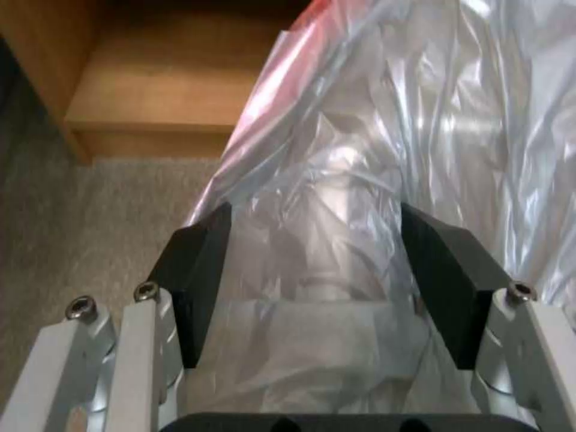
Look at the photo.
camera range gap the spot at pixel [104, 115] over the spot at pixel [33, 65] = 5.8 centimetres.
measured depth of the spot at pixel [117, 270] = 37.1 centimetres.
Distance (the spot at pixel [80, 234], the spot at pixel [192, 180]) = 15.4 centimetres.
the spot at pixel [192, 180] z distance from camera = 42.8 centimetres.
